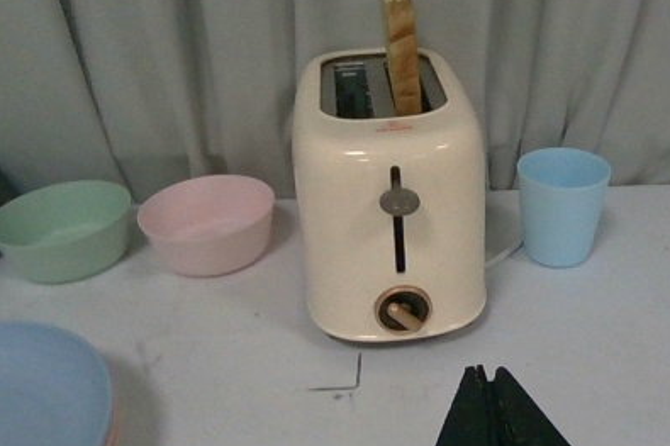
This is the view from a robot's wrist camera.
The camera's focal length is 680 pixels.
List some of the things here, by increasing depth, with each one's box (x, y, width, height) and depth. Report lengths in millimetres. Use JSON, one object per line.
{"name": "cream toaster", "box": [292, 49, 195, 294], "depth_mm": 398}
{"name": "light blue cup", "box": [517, 148, 94, 120], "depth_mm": 528}
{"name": "pink bowl", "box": [137, 175, 138, 101], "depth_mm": 636}

